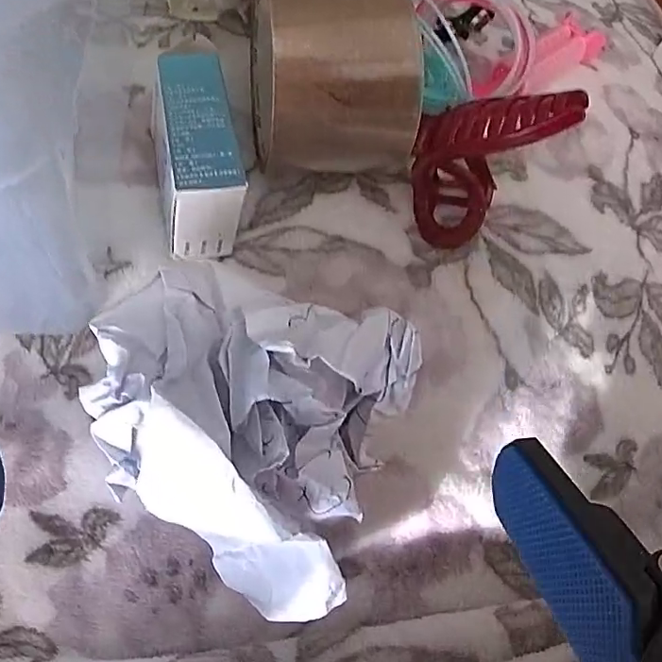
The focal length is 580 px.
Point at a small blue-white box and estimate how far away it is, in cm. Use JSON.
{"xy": [200, 141], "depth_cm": 20.1}
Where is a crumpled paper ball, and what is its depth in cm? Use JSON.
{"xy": [248, 411], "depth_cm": 14.0}
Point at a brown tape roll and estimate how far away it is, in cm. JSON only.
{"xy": [333, 71], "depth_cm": 19.0}
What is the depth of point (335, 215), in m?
0.24
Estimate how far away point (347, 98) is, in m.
0.20
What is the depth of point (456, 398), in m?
0.21
